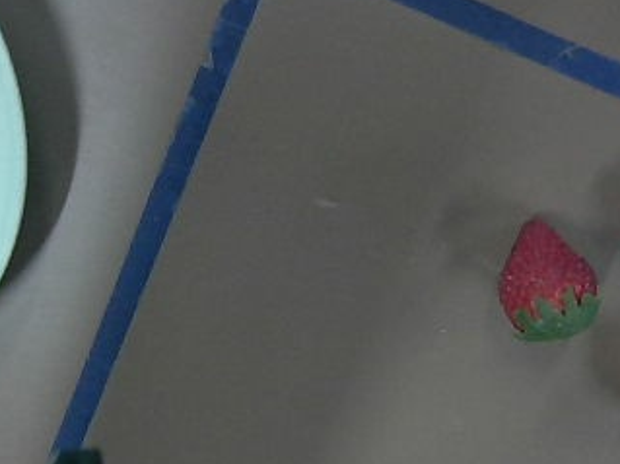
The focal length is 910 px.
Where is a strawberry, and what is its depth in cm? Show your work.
Pixel: (551, 301)
Edges: (508, 256), (583, 327)
Apparent size = sqrt((583 - 508)**2 + (327 - 256)**2) = 103 px
Actual size ~ 3.2 cm
Depth = focal length * actual size / apparent size = 910 * 3.2 / 103 = 28.3 cm
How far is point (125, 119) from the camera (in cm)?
29.2
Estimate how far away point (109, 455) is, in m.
0.340
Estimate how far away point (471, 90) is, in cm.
28.9
